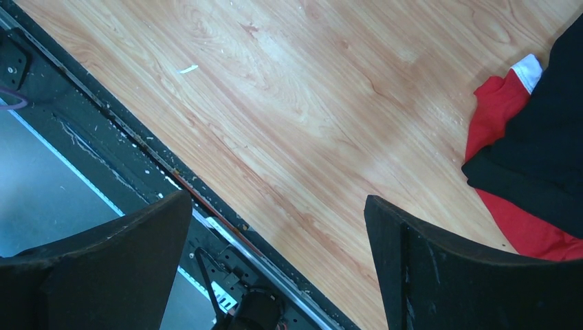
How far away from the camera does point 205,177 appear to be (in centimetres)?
42.0

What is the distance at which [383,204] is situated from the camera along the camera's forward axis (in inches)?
4.77

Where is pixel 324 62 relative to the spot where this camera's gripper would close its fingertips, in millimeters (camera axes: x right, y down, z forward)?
(47, -132, 182)

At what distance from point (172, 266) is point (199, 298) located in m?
0.42

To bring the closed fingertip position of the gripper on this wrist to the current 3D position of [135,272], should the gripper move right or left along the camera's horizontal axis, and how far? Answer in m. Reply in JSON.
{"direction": "left", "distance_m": 0.044}

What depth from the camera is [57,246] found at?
3.33 inches

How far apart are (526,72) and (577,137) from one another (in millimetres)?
69

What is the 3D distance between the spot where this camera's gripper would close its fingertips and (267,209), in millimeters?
264

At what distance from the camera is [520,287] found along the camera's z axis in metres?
0.05

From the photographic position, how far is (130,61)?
1.314 feet

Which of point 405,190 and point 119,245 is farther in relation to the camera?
point 405,190

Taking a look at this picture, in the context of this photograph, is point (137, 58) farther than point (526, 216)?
Yes

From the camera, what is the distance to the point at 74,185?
19.60 inches

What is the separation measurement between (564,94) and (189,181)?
43.3 centimetres

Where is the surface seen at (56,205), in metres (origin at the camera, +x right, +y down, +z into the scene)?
(-0.417, 0.077, 0.526)

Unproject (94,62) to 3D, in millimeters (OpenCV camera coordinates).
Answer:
(-277, -144, 418)

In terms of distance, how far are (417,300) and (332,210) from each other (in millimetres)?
295

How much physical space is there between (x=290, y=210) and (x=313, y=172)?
65 millimetres

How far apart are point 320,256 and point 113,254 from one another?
35.1 cm

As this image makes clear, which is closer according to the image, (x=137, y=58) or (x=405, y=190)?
(x=405, y=190)

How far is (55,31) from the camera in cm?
42.1

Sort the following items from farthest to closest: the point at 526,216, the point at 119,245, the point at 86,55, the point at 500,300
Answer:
the point at 86,55 → the point at 526,216 → the point at 119,245 → the point at 500,300

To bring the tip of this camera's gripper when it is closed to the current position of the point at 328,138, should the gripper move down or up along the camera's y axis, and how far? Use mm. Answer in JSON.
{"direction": "up", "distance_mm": 48}

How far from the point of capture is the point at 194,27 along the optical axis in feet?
1.18

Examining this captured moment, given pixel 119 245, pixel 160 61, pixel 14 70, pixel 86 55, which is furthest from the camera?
pixel 14 70

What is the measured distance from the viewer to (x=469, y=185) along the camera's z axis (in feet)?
1.04

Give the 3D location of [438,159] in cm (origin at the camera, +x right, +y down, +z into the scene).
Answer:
(16.8, -0.5, 32.7)
